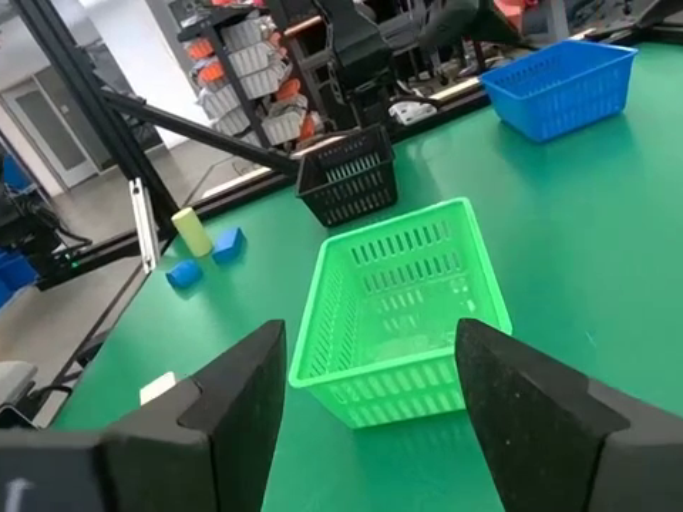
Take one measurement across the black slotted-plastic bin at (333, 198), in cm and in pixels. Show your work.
Actual size ≈ 9.9 cm
Opposite edges: (300, 196), (393, 161)
Size in the image = sqrt((393 - 300)^2 + (196 - 161)^2) = 99 px
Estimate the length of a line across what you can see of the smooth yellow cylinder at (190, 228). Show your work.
Actual size ≈ 6.4 cm
Opposite edges: (179, 210), (206, 254)
Size in the image = sqrt((206 - 179)^2 + (254 - 210)^2) = 52 px
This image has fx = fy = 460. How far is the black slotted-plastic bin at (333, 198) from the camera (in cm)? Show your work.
Distance = focal length * actual size / size in the image = 460 * 9.9 / 99 = 46.0 cm
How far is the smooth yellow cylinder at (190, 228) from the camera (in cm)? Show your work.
Distance = focal length * actual size / size in the image = 460 * 6.4 / 52 = 56.6 cm
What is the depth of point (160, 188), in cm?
69.6
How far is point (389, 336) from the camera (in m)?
0.317
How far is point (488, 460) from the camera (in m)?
0.089
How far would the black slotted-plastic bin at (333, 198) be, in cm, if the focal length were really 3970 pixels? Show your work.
Distance = focal length * actual size / size in the image = 3970 * 9.9 / 99 = 397.0 cm
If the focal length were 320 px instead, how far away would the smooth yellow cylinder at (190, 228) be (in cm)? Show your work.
Distance = focal length * actual size / size in the image = 320 * 6.4 / 52 = 39.4 cm
